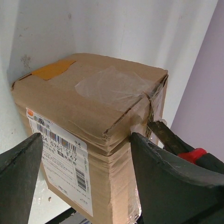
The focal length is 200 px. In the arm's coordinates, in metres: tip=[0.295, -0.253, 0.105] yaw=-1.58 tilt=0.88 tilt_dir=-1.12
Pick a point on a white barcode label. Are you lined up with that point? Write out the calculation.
White barcode label: at (60, 153)
Going straight down, the gripper lands at: (86, 136)
Error right in the picture ≈ -0.003 m
Error up in the picture ≈ -0.034 m
Picture right, in the arm's axes = (cos(yaw), sin(yaw)) = (cos(-1.58), sin(-1.58)) = (-0.009, -1.000)
Picture up, in the arm's axes = (-sin(yaw), cos(yaw)) = (1.000, -0.009)
Move = error right · picture right + error up · picture up = -0.003 · (-0.009, -1.000) + (-0.034) · (1.000, -0.009) = (-0.034, 0.003) m
New position = tip + move = (0.295, -0.253) + (-0.034, 0.003) = (0.261, -0.250) m
Length of the move = √((-0.034)² + 0.003²) = 0.034 m
Lined up (within 0.02 m)? 0.034 ≥ 0.02, so no
